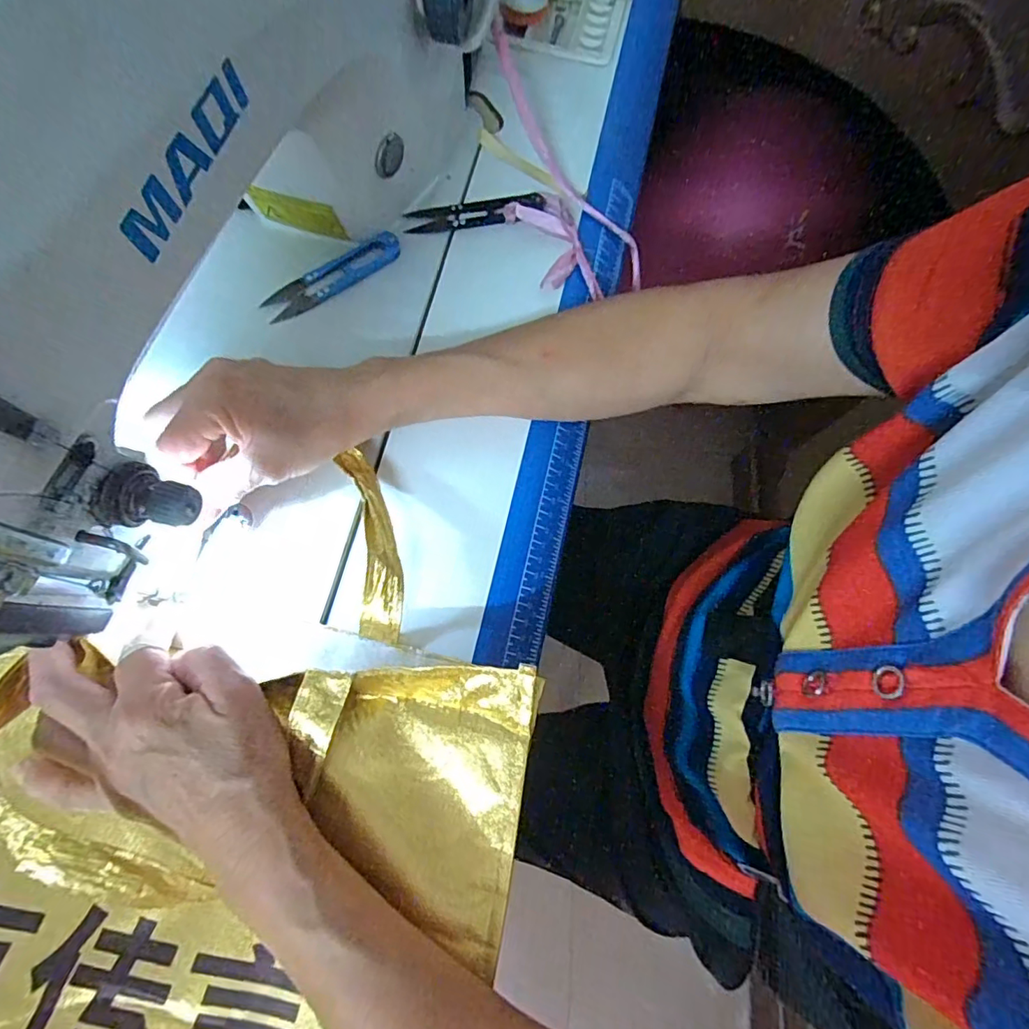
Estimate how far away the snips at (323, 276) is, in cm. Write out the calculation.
Opposite edges: (261, 308), (393, 233)
Real span parallel to the image plane ≈ 10.5 cm
Apparent span = sqrt((393 - 261)^2 + (308 - 233)^2) = 152 px
Focal length ≈ 520 px
Distance = focal length * real span / apparent span = 520 * 10.5 / 152 = 35.9 cm
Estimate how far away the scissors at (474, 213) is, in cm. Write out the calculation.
Opposite edges: (409, 224), (546, 204)
Real span parallel to the image plane ≈ 10.1 cm
Apparent span = sqrt((546 - 409)^2 + (224 - 204)^2) = 138 px
Distance = focal length * real span / apparent span = 520 * 10.1 / 138 = 38.1 cm
